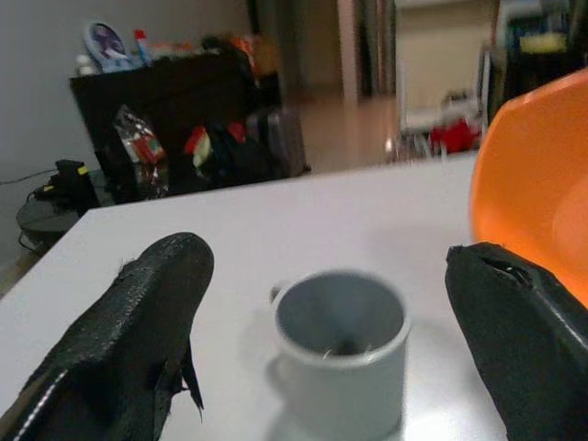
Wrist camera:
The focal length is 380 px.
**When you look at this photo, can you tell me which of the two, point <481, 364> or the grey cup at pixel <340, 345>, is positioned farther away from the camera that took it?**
grey cup at pixel <340, 345>

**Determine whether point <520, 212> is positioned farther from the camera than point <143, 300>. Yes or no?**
Yes.

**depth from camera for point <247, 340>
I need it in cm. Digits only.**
30.9

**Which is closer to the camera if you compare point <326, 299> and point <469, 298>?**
point <469, 298>

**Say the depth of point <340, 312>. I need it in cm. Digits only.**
26.4

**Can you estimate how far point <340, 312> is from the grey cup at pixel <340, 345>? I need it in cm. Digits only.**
2.4

